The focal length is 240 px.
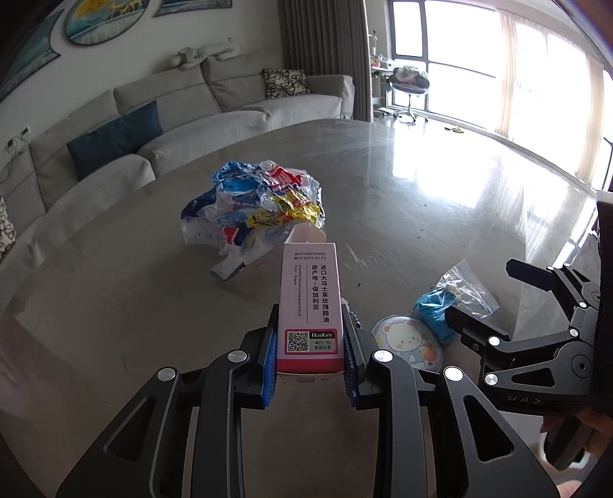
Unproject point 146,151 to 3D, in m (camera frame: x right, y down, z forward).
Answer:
(-0.817, -0.534, 0.910)

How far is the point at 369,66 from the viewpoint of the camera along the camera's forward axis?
149.1cm

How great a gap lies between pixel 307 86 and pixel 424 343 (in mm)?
2158

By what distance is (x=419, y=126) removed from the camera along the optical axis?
233.3 cm

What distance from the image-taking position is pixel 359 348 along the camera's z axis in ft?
0.266

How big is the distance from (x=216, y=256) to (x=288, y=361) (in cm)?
17.5

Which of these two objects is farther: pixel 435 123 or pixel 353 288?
pixel 435 123

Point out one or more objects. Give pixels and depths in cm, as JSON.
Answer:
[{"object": "box", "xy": [311, 302], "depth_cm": 9.9}]

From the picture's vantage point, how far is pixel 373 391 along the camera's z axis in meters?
0.065

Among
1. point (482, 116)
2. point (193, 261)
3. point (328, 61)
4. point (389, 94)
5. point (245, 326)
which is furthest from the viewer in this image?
point (389, 94)

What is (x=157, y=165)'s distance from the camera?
0.880 meters

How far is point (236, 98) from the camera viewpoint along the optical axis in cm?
146.9

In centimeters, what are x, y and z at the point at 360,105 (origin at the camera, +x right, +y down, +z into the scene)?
(48.2, -134.8, 176.7)

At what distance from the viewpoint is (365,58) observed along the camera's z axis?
56.92 inches

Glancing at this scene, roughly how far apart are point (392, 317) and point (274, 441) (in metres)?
0.115

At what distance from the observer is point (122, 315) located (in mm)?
177

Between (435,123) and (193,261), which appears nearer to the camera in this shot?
(193,261)

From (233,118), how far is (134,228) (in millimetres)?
1124
